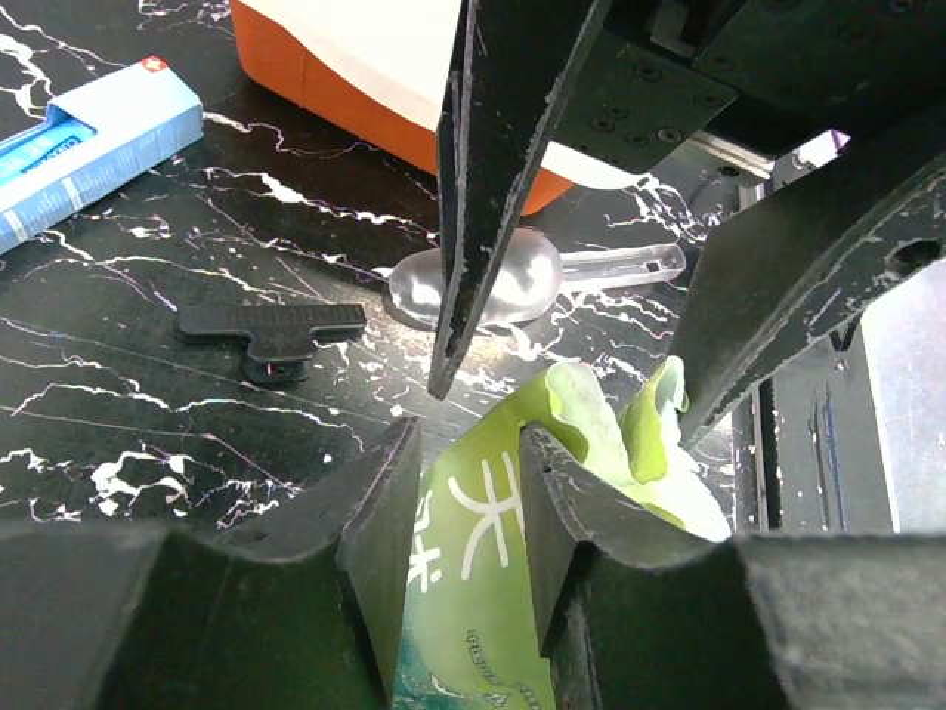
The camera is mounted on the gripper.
Would carrying the green pouch to the blue box located at x=110, y=129 move it farther from the camera or closer to the camera?
Answer:
farther
Picture-wise, is the green pouch up or down from the blue box located at x=110, y=129?
Answer:
down
Which side of the image would the blue box located at x=110, y=129 move toward on its way to the green pouch, the left or the right?
Answer:
right
